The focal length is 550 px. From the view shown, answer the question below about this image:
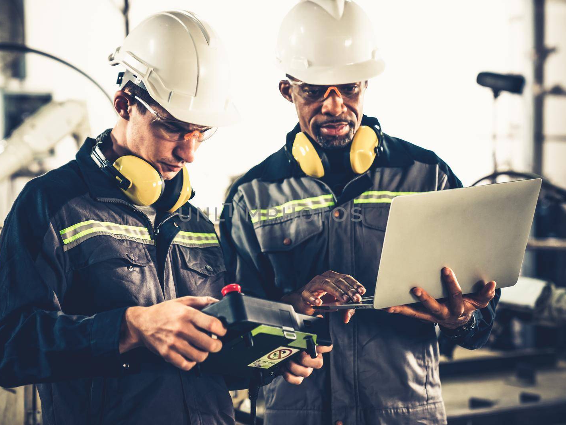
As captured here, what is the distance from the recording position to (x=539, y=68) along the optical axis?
6111 mm

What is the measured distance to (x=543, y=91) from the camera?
6.12m

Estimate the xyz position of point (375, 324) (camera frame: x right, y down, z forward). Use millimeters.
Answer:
(273, 329, 1637)

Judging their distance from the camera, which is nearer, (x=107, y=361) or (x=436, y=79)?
(x=107, y=361)

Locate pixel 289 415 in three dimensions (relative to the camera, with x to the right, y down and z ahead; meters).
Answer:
(0.02, 0.60, 1.63)

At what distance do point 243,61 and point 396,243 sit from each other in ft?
11.3

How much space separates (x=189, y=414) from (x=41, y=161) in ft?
12.3

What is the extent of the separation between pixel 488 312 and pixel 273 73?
3324mm

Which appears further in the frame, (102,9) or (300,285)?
(102,9)

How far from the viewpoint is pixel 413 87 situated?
206 inches

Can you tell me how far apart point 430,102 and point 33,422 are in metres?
4.50

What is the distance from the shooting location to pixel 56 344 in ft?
3.40

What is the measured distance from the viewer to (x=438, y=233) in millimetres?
1373

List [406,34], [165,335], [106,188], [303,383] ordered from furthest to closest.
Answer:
1. [406,34]
2. [303,383]
3. [106,188]
4. [165,335]

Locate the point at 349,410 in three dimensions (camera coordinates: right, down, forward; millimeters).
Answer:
(190, 568, 1591)

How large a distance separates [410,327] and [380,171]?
50 centimetres

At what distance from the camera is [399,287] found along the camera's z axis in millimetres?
1382

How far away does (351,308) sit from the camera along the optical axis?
56.7 inches

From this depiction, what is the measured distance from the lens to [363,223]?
1.71 m

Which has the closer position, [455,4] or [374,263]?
[374,263]

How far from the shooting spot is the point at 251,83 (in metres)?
4.49

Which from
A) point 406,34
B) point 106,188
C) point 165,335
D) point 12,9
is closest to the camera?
point 165,335

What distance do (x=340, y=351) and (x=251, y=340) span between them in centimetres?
67
